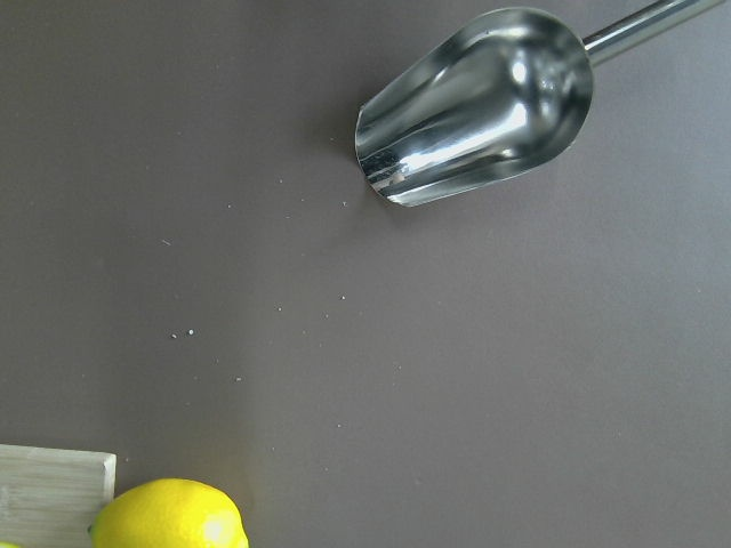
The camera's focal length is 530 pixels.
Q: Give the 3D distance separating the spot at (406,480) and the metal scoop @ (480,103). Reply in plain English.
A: Looks like 25.6 cm.
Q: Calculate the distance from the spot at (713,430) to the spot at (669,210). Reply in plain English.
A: Close to 16.4 cm.
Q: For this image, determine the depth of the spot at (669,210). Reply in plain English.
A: About 37.2 cm.
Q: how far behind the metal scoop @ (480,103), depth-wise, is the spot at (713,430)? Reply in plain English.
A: Roughly 5.3 cm.
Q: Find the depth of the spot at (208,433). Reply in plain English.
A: 35.4 cm.
